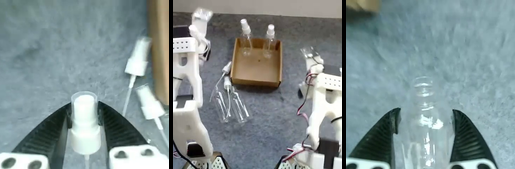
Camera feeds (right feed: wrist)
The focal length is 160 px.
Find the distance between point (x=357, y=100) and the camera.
about 18.7 cm
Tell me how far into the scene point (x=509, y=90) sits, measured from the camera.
about 18.7 cm
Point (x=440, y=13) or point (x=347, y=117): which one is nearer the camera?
point (x=440, y=13)
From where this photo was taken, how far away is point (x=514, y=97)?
about 19.0 cm
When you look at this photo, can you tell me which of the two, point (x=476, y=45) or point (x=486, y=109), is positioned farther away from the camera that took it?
point (x=486, y=109)
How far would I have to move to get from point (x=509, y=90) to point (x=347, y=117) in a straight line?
about 19.8 cm
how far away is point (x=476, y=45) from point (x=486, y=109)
about 8.0 cm
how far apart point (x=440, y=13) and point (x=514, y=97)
about 12.8 cm
